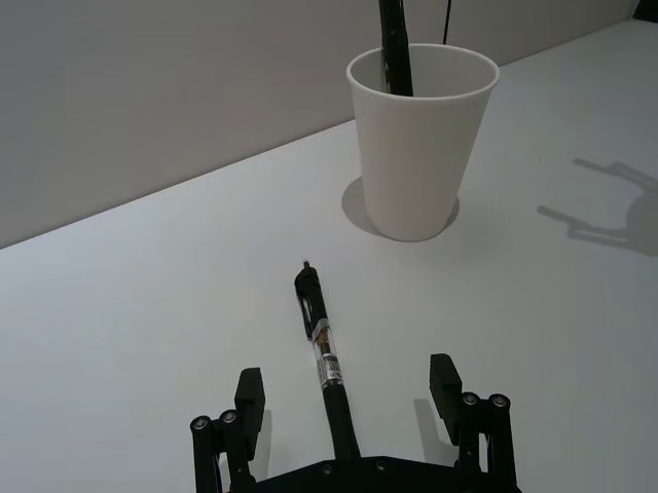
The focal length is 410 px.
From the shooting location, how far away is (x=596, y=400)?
213 millimetres

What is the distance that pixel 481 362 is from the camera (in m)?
0.230

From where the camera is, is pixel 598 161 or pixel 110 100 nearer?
pixel 110 100

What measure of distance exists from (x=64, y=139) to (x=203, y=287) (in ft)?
0.503

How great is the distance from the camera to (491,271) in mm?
279

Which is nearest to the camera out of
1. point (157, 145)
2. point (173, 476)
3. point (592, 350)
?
point (173, 476)

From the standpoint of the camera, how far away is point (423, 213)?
0.908 ft

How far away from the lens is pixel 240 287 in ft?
0.894

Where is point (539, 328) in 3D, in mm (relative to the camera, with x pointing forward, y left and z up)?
(246, -127, -54)

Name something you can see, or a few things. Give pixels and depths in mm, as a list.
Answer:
- pen holder (421, 143): 231 mm

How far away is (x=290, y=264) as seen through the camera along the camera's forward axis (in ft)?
0.944

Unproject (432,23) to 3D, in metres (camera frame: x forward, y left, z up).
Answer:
(0.435, -0.110, 0.235)

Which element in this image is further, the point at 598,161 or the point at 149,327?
the point at 598,161

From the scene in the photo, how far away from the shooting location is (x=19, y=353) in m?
0.234

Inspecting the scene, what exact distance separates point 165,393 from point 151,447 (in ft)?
0.090

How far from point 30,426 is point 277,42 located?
1.054ft

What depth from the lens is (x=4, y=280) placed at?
0.899ft

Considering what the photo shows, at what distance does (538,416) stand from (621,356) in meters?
0.068
